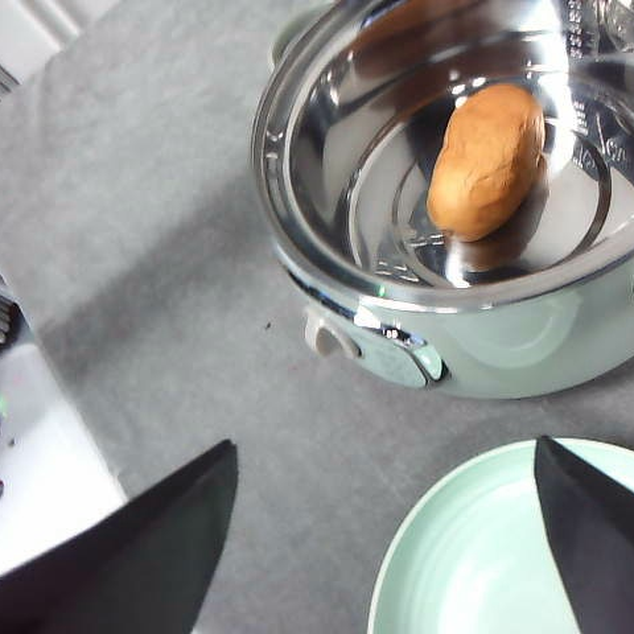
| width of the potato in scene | 2.2 inches |
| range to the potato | 12.5 inches |
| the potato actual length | 3.5 inches |
